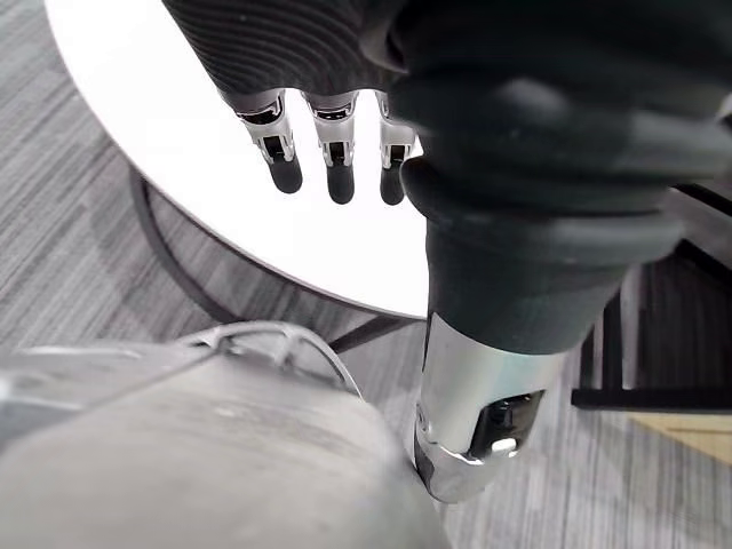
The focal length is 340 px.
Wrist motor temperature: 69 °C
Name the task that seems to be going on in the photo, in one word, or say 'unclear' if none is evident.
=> Unclear
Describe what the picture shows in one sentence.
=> A black and silver robotic hand is seen close up over a white round table, with a grey streaked floor below and a blurry grey object at the lower left.
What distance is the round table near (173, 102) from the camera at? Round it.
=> 29 cm.
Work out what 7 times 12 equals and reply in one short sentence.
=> 7 times 12 equals 84.
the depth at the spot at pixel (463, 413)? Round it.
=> 9 cm.
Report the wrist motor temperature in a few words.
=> 69 °C
